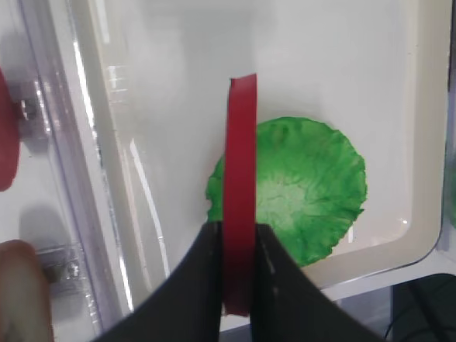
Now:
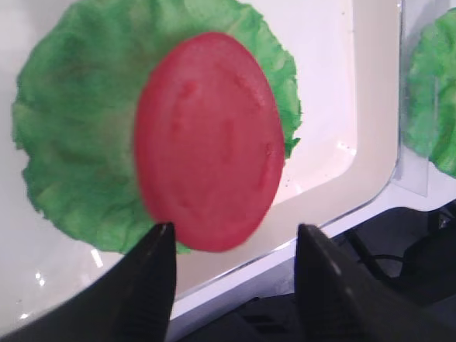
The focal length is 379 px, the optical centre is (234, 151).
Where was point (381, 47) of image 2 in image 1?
[431, 155]
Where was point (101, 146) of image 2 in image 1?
hidden
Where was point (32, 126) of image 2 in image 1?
[218, 185]
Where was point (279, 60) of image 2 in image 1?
[354, 160]
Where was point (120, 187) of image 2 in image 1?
hidden
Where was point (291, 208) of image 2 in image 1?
[355, 256]
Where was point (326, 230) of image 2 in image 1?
[382, 279]
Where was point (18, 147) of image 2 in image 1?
[208, 195]
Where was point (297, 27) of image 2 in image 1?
[370, 138]
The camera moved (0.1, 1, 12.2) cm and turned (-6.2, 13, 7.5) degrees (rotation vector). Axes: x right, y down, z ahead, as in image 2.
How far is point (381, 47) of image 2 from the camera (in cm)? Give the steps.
Same point in image 1: (431, 155)
Lens distortion: small
Without the rotation = (431, 155) rotated by (6.2, -13, -7.5) degrees = (329, 97)
Shift in x = 329 − 381 = -52 px
Pixels from centre = 329 − 234 = 95 px
Depth = (focal length × move right − pixels from centre × move ahead) ÷ shift = (379 × 0.1 − 95 × 12.2) ÷ (-52) = (37.9 − 1159) ÷ (-52) = -1121.1 ÷ (-52) = 21.6 cm
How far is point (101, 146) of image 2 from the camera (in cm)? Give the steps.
Same point in image 1: hidden, so can't triangulate
Depth ≈ 14.8 cm
